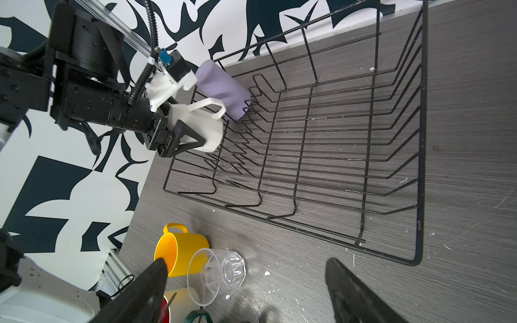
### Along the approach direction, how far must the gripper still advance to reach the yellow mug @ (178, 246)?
18.7 centimetres

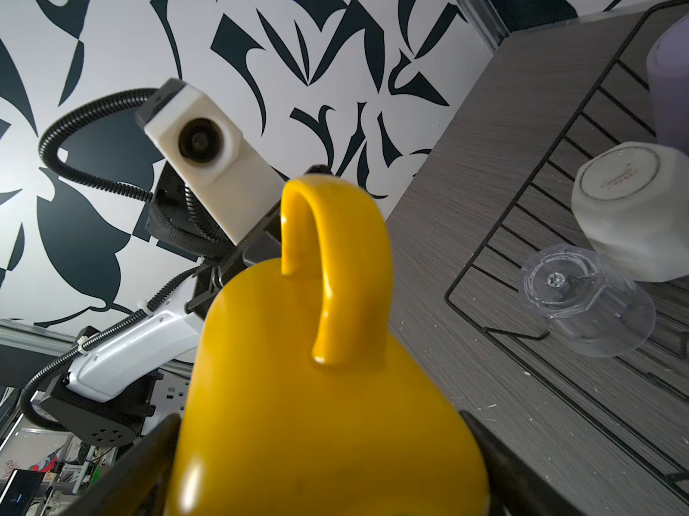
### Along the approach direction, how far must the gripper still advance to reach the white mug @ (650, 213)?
13.8 centimetres

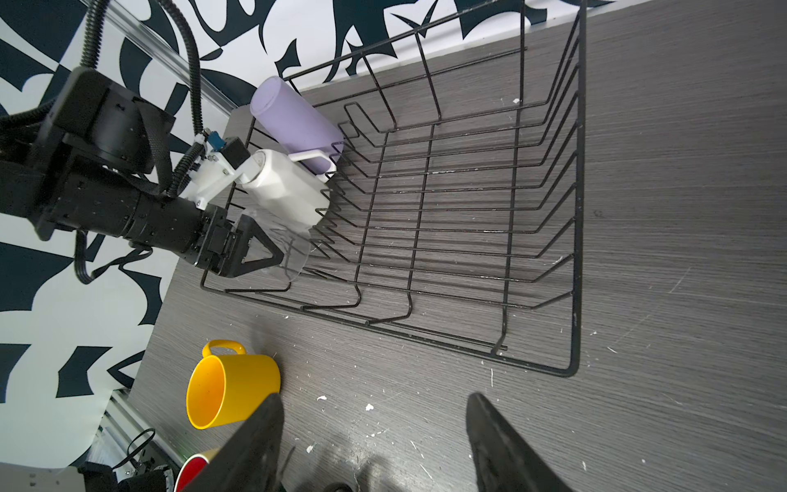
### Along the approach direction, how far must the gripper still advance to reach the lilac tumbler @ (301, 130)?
35.2 centimetres

